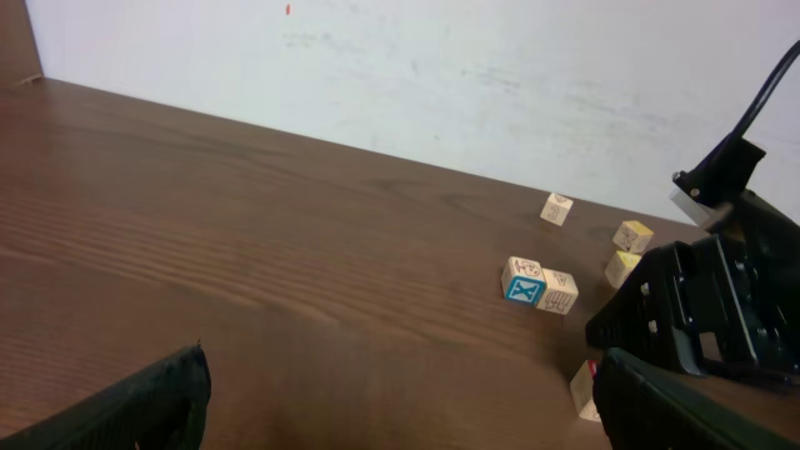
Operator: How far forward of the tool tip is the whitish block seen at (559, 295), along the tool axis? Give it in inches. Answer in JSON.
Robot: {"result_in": 9.3}
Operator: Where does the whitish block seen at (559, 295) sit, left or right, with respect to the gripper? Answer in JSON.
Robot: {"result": "right"}
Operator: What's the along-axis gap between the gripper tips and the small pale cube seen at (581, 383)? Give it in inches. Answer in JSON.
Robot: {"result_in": 5.9}
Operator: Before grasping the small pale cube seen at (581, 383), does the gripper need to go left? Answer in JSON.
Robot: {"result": false}
